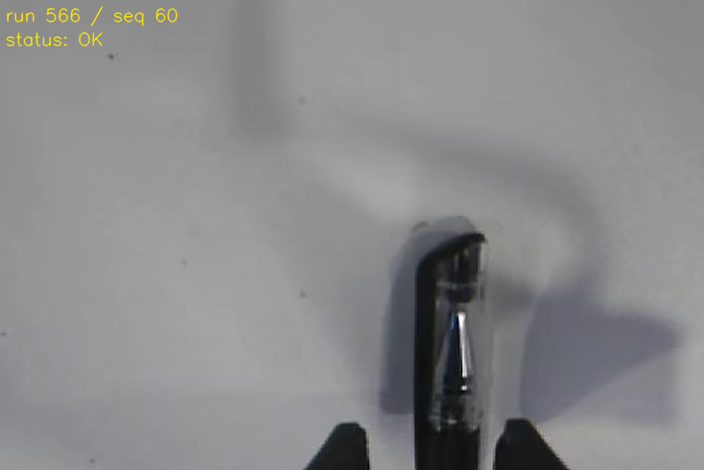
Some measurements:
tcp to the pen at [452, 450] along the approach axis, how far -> 7 millimetres
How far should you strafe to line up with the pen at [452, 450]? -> Right 5 millimetres
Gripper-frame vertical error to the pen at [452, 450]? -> Down 7 millimetres
